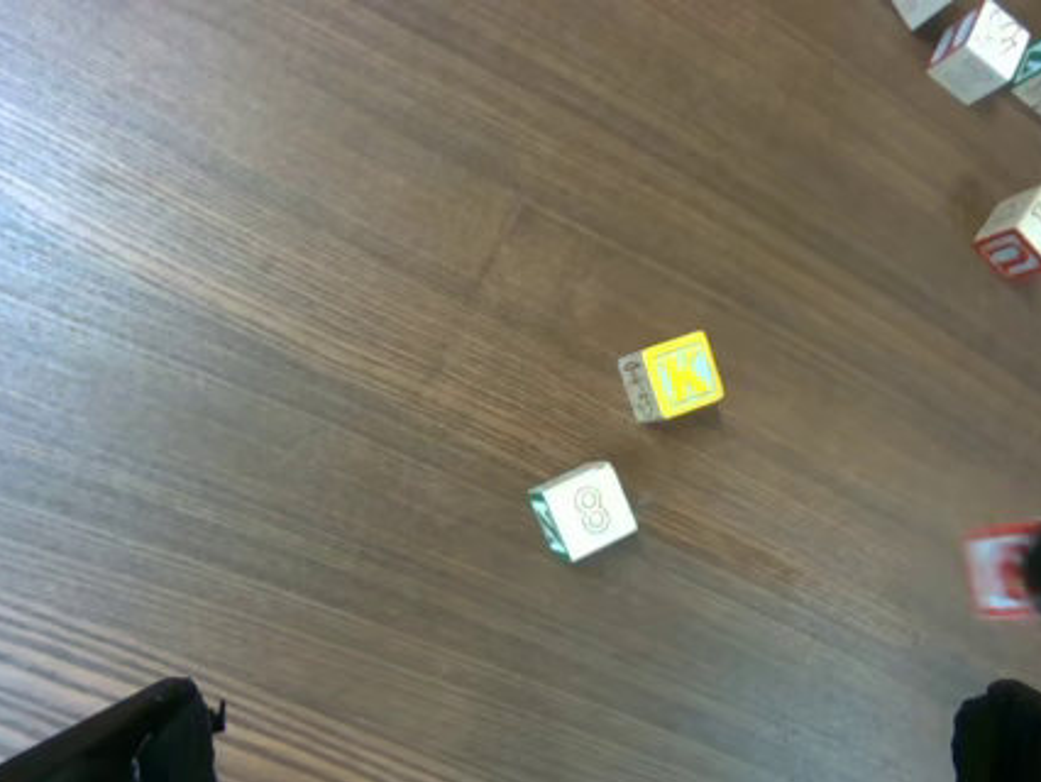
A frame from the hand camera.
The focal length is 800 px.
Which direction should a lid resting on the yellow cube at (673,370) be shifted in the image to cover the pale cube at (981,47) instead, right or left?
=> right
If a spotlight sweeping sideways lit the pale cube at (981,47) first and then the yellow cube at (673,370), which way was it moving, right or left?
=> left
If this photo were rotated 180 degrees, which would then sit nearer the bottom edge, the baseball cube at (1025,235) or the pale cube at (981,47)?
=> the pale cube
